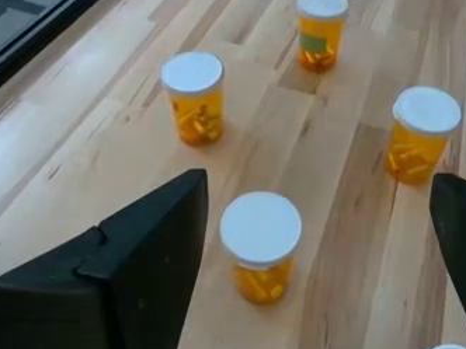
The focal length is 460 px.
<question>Can I get the width of the translucent orange pill bottle near (192, 69) (millimeters)? No need to be exact.</question>
<answer>Around 39 mm.</answer>
<question>The white cap near (261, 219) — how wide is it in reality (millimeters)? No need to be exact.</question>
<answer>Around 44 mm.</answer>
<question>Quick one: the white cap near (261, 219) or the translucent orange pill bottle near (192, 69), which is farther out from the camera?</question>
<answer>The translucent orange pill bottle.</answer>
<question>How far does the translucent orange pill bottle near (192, 69) extend at its longest (millimeters)? No need to be exact.</question>
<answer>Around 74 mm.</answer>
<question>Estimate the real-world distance between the translucent orange pill bottle near (192, 69) and the white cap near (261, 219). (Unit: millimeters) No need to be exact.</question>
<answer>Around 137 mm.</answer>
